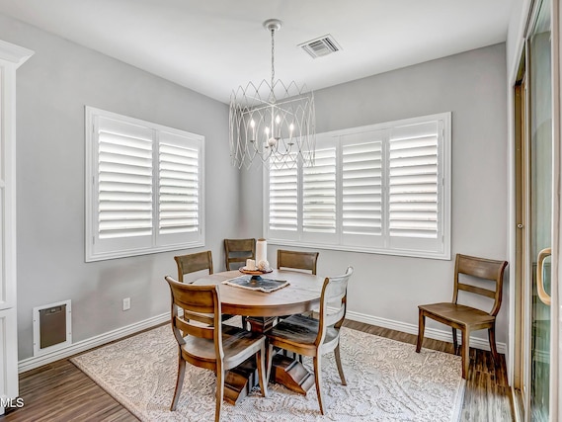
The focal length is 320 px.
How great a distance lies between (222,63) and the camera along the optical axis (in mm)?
3276

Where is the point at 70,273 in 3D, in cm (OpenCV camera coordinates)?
(-191, 56, 282)

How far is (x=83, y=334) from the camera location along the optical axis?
2.92m

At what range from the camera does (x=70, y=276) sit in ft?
9.26

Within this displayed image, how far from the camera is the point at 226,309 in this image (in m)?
2.05

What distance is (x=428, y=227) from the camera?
329cm

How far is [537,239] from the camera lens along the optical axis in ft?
5.89

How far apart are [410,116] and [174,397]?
10.9 feet

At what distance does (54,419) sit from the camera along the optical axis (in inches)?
78.1

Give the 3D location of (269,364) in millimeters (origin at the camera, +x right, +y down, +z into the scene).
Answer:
(-89, 1113, 2321)

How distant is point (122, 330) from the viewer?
3250mm

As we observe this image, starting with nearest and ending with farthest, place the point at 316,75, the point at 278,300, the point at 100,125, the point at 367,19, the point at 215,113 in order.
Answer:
the point at 278,300
the point at 367,19
the point at 100,125
the point at 316,75
the point at 215,113

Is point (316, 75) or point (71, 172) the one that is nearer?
point (71, 172)

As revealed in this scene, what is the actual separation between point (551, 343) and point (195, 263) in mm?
2723

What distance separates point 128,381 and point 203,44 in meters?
2.91

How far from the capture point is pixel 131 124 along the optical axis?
3277 mm

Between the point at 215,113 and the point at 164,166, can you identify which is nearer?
the point at 164,166

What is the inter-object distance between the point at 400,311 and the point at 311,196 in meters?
1.66

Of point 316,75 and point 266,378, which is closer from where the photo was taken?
point 266,378

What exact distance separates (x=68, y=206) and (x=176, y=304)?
5.25 ft

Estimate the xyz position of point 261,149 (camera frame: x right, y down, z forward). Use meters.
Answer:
(-0.29, -0.88, 4.57)

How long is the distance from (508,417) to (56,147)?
3.93m

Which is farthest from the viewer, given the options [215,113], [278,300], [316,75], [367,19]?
[215,113]
